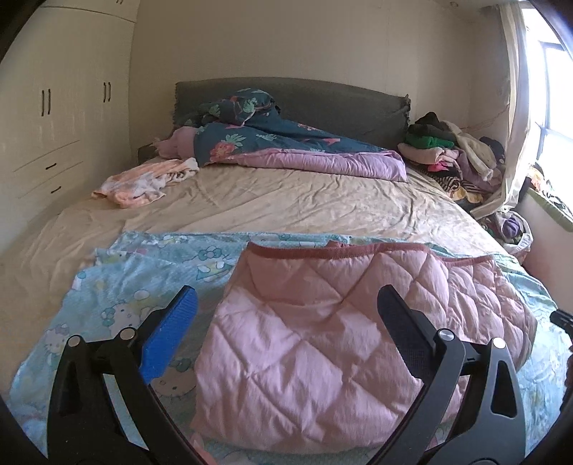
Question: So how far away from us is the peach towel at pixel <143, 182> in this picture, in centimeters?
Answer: It's 75.8 cm away.

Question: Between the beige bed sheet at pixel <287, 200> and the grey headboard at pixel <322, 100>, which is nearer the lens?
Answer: The beige bed sheet is in front.

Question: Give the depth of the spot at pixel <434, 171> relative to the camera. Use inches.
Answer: Roughly 53.3 in from the viewpoint.

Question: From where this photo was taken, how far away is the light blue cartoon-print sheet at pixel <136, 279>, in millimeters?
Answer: Looks like 360 mm.

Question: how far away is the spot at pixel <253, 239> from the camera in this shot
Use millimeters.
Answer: Close to 506 mm.

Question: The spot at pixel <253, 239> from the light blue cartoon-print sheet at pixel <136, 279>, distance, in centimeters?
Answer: It comes to 28.0 cm.

